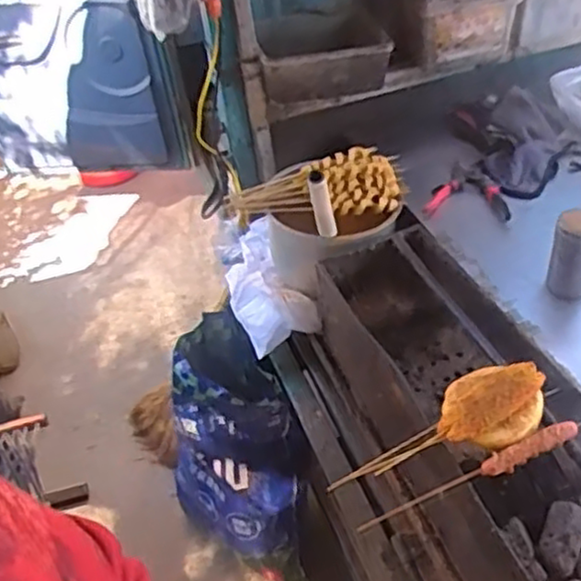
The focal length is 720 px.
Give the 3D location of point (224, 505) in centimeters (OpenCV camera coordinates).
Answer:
(-13.0, 42.6, 140.7)

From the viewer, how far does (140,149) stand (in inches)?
85.53

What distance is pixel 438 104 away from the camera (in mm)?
1298

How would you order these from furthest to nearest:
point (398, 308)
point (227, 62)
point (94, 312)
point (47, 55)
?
1. point (94, 312)
2. point (47, 55)
3. point (227, 62)
4. point (398, 308)

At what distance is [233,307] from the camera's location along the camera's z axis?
1347 millimetres

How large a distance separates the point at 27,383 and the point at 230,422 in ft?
2.827

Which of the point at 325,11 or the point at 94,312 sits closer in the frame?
the point at 325,11

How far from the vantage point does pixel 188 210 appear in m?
2.380

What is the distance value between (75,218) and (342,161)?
1.561m

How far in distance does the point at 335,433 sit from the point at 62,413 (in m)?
0.955

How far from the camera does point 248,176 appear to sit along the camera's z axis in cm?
140.1

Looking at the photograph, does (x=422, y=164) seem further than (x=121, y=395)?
No

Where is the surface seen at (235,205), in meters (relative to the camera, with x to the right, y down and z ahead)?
(-0.091, -0.141, 1.218)

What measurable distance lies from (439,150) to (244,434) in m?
0.650

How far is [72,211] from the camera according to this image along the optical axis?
2.557 meters

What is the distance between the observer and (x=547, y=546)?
30.26 inches

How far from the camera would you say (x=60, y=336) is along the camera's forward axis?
2.098 meters

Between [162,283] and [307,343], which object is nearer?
[307,343]

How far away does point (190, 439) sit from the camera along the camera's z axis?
4.439 feet

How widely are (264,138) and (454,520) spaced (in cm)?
74.6

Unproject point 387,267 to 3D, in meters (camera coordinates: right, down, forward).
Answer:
(0.156, -0.037, 1.150)

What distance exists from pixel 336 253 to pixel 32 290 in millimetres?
1416

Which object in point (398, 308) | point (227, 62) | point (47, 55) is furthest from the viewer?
point (47, 55)
